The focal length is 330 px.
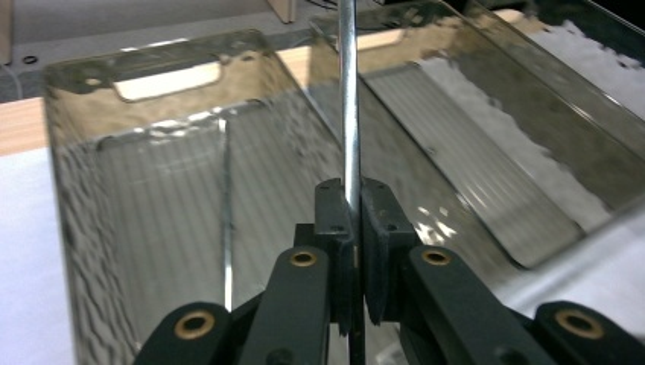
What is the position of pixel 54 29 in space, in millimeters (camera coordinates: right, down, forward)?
(-1299, -741, 1585)

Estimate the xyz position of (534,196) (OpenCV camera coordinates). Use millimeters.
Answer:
(193, 13, 298)

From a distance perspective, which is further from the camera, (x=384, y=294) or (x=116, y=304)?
(x=116, y=304)

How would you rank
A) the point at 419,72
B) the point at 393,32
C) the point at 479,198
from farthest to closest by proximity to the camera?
the point at 419,72 → the point at 393,32 → the point at 479,198

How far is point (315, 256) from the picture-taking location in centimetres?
7.3

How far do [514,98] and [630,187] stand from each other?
4.43 inches

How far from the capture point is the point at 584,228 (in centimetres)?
28.3

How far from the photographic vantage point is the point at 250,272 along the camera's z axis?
22.7cm

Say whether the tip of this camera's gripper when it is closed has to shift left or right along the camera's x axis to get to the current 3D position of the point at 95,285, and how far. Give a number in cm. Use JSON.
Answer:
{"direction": "left", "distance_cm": 12.2}

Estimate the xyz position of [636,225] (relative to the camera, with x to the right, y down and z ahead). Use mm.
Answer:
(283, 39, 296)

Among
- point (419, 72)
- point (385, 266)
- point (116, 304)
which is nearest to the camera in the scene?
point (385, 266)

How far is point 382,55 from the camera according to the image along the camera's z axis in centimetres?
37.2

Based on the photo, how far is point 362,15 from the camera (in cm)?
32.1

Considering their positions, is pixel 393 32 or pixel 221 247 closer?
pixel 221 247

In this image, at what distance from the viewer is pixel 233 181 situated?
26.9cm

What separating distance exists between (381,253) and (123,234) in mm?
219

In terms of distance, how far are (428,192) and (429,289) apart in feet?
0.537

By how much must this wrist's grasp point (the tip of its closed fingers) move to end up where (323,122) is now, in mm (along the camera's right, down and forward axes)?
(-9, -47, 103)

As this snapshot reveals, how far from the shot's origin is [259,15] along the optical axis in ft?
5.908

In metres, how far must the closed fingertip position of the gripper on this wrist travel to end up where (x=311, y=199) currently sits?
0.156

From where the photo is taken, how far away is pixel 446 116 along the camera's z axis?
13.76 inches

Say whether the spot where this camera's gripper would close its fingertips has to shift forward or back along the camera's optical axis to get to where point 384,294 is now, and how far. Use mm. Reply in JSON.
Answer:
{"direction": "back", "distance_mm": 35}

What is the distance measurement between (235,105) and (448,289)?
294mm

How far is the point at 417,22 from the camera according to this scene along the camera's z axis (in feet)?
1.151

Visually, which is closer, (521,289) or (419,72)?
(521,289)

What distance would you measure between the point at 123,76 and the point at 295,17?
172.0cm

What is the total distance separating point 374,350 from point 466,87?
0.275 meters
